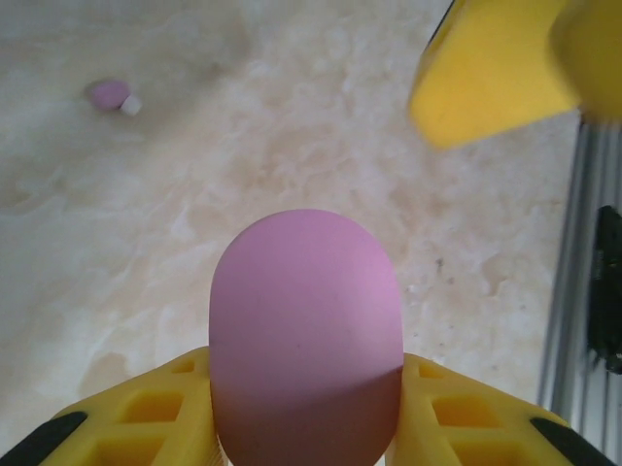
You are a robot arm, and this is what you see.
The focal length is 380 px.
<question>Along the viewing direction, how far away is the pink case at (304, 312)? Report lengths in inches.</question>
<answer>The camera is 3.0in from the pink case at (304, 312).</answer>
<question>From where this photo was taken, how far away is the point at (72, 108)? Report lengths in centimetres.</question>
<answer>It's about 22.0cm away.</answer>
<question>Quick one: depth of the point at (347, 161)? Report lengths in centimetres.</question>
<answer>Close to 30.3cm.</answer>
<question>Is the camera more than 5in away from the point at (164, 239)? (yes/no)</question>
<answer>Yes.</answer>
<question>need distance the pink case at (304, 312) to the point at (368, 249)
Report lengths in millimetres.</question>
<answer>About 19mm apart.</answer>
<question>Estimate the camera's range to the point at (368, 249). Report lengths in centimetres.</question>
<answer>Depth: 8.0cm.</answer>
